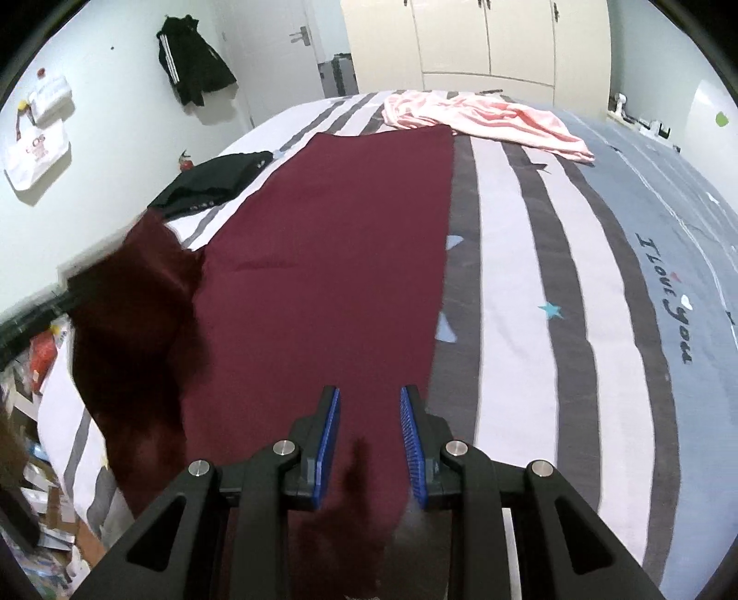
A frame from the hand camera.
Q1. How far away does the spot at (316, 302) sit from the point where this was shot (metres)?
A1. 0.234 metres.

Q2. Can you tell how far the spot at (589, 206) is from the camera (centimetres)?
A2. The camera is 28.2 centimetres from the spot at (589, 206).

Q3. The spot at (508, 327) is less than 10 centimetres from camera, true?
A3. No.

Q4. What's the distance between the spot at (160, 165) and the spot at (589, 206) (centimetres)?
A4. I get 231.0 centimetres.

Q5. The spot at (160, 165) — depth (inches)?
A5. The camera is 54.8 inches from the spot at (160, 165).

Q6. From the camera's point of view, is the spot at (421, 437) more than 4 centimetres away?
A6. Yes.

